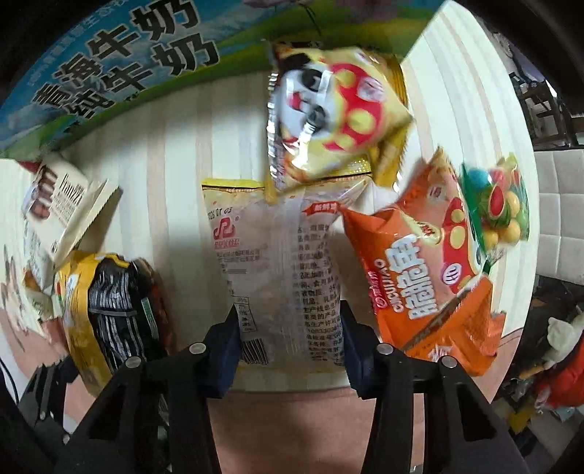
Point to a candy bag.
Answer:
(500, 204)

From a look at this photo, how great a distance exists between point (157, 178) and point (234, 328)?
0.309 ft

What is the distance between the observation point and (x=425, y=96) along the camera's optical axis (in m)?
0.099

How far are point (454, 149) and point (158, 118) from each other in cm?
18.5

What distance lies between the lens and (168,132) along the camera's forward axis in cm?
10.8

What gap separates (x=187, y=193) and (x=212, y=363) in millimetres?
88

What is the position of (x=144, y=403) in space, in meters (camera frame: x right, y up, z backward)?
(-0.046, -0.049, -0.046)

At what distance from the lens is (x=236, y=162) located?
109 millimetres

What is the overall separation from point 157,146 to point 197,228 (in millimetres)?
59

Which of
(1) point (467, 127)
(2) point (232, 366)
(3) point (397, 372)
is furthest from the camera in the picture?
(1) point (467, 127)

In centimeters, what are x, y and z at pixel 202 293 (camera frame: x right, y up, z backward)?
(-5.0, -2.7, -12.0)

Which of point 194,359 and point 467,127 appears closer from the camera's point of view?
point 194,359

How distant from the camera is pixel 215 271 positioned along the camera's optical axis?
11.8 cm

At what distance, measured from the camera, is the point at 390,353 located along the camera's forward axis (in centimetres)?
7.0

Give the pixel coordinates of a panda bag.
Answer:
(336, 113)

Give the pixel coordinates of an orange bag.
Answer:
(412, 276)

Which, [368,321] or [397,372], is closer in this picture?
[397,372]

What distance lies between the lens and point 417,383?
5.9 centimetres

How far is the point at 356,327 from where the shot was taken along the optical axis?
0.297 ft

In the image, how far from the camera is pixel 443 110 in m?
0.100
